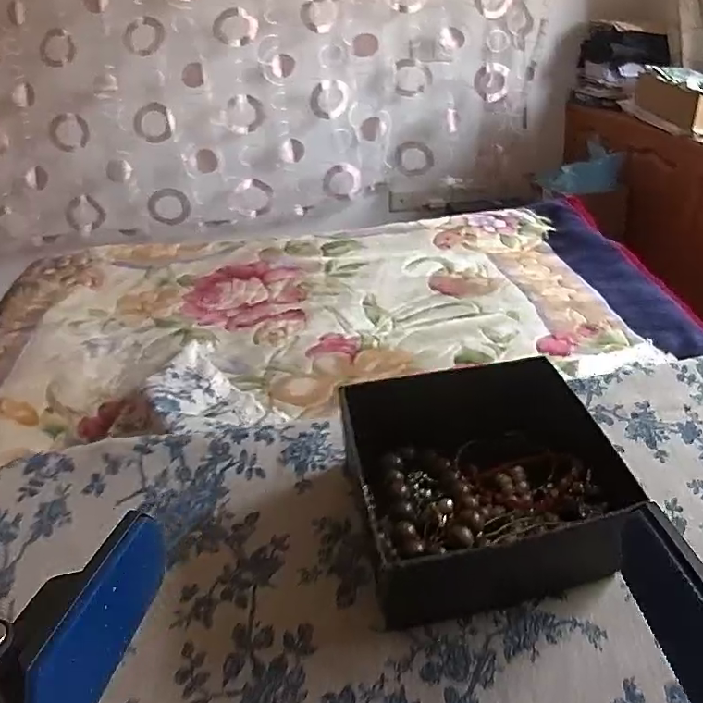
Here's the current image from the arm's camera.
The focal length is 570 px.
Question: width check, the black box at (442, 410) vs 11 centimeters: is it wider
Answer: Yes.

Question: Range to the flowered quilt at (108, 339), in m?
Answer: 1.01 meters.

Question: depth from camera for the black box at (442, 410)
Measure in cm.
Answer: About 33 centimeters from the camera.

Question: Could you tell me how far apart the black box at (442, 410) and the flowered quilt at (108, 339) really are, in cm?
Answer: About 90 centimeters, straight-line.

